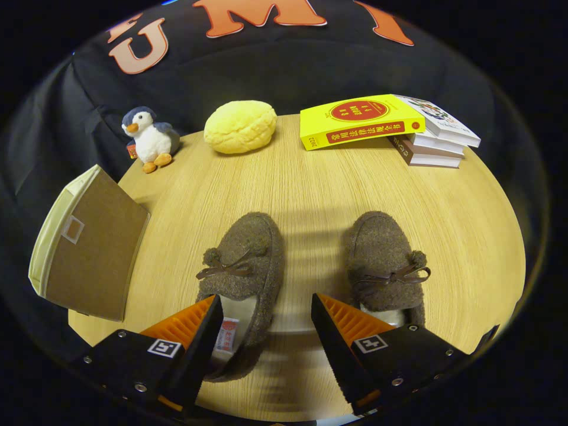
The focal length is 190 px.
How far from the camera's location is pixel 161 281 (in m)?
0.250

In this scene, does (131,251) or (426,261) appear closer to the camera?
(426,261)

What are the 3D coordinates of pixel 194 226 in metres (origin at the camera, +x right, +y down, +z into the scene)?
(-0.156, 0.027, 0.312)

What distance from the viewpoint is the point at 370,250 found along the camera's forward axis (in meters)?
0.174

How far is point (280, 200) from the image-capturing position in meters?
0.315

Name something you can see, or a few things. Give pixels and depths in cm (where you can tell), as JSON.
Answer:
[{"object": "round wooden table", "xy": [307, 177], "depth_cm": 34.0}, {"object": "storage box", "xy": [88, 248]}, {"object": "yellow bun-shaped cushion", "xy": [240, 126], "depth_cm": 35.3}, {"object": "penguin plush", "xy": [149, 139], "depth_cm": 41.0}]

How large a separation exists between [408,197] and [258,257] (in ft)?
0.855

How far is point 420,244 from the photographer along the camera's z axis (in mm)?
221

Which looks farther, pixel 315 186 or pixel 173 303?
pixel 315 186

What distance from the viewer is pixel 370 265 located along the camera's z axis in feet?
0.526

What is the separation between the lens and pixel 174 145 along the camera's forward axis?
0.481m

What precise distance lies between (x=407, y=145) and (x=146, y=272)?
57.0 cm

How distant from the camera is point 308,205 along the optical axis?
11.75 inches

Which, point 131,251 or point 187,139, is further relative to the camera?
point 187,139

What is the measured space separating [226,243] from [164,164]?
42.6 cm

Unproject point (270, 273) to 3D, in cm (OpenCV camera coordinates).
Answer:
(-1.3, 6.8, 18.3)

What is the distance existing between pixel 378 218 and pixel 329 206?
0.325 feet

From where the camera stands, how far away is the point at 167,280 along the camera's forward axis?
0.251 meters
